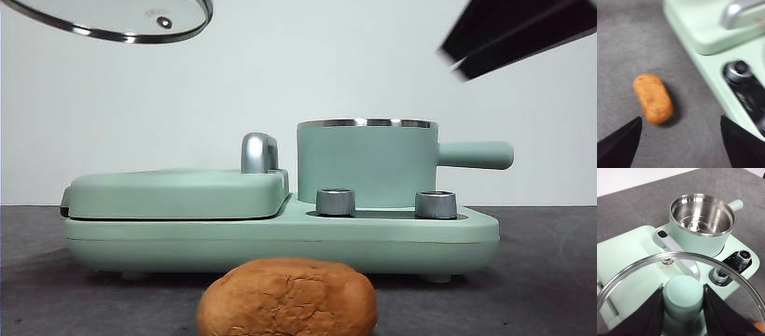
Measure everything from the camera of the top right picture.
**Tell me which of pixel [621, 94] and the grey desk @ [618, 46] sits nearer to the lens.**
Comparing how far pixel [621, 94] and the grey desk @ [618, 46] are from the camera, the nearer is pixel [621, 94].

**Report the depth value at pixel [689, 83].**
Relative to the camera, pixel [689, 83] sits at a depth of 31.3 centimeters.

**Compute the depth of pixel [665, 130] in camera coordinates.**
The camera sees pixel [665, 130] at a depth of 26.9 centimeters.

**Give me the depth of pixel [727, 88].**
In this image, the depth of pixel [727, 88] is roughly 24.5 centimeters.

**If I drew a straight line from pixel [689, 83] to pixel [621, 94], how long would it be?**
A straight line from pixel [689, 83] to pixel [621, 94] would be 13.3 centimeters long.

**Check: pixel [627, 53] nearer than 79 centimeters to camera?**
Yep

